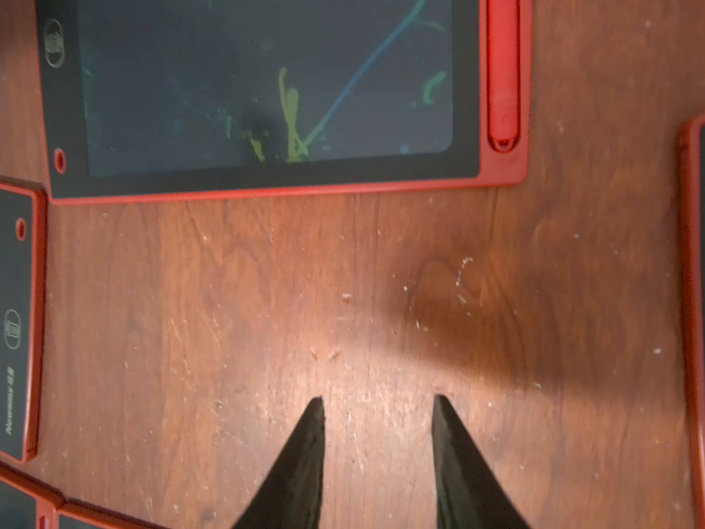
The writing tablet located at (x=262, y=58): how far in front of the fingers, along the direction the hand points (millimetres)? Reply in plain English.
Along where the gripper points, the separation between its tips and the writing tablet located at (x=262, y=58) is 82 millimetres.
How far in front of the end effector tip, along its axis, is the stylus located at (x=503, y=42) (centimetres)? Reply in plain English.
In the gripper's forward direction, the gap from the tips to the stylus located at (x=503, y=42) measures 6.1 centimetres.
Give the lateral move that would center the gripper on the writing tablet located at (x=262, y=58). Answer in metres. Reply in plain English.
Seen from the wrist camera, the writing tablet located at (x=262, y=58) is offset from the fingertips by 0.049 metres to the left.
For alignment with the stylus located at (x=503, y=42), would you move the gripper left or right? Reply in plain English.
To center on the stylus located at (x=503, y=42), the arm must translate right.
